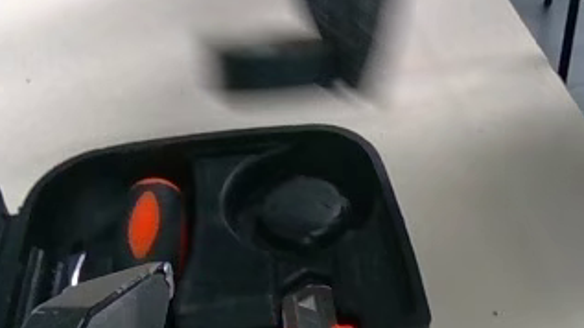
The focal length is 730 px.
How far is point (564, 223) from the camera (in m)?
0.274
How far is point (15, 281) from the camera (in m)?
0.238
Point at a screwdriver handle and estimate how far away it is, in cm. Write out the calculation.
Position in the image: (155, 231)
Edge pixels: (125, 221), (187, 227)
Span in the image = sqrt((187 - 125)**2 + (227 - 221)**2) = 62 px
True span ~ 2.3 cm
Depth = focal length * true span / span in the image = 730 * 2.3 / 62 = 27.1 cm
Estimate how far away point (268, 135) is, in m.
0.284
